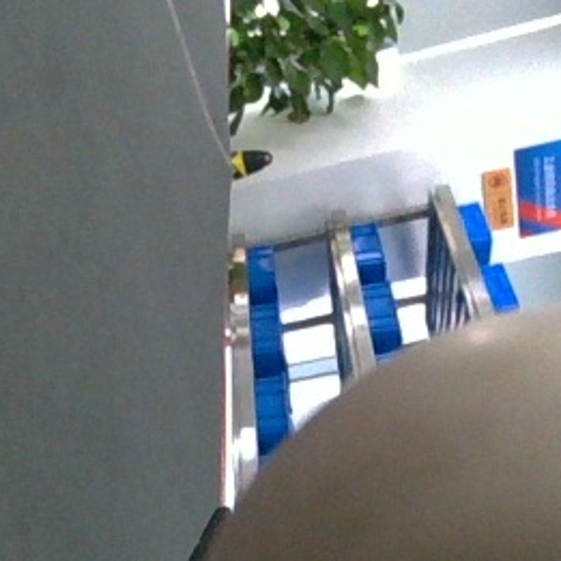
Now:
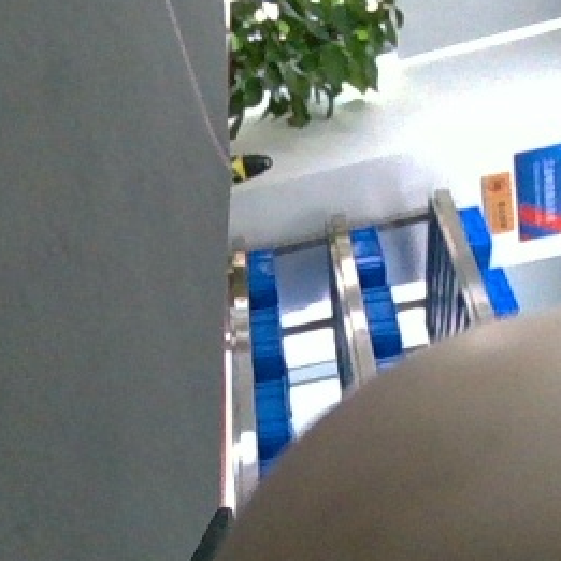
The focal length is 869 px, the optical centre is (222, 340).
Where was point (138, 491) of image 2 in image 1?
[138, 486]
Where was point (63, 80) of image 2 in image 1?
[63, 75]
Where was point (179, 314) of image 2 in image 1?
[179, 310]
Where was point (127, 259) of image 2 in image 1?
[127, 254]
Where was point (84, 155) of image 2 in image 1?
[84, 150]
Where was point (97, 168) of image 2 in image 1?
[97, 163]
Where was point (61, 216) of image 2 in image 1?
[60, 210]
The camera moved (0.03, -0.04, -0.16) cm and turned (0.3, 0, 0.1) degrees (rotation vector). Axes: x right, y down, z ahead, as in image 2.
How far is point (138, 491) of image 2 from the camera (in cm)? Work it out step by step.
Match in image 1: (138, 486)
Lens distortion: small
With the camera's turn undone = (138, 486) rotated by (-0.3, 0, -0.1) degrees = (138, 491)
Parallax in x = 138 - 138 = 0 px, too small to triangulate
Estimated depth: about 61.6 cm
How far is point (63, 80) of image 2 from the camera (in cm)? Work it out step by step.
Match in image 1: (63, 75)
Lens distortion: small
With the camera's turn undone = (63, 75) rotated by (-0.3, 0, -0.1) degrees = (63, 80)
Parallax in x = 63 - 63 = 0 px, too small to triangulate
Estimated depth: about 64.3 cm
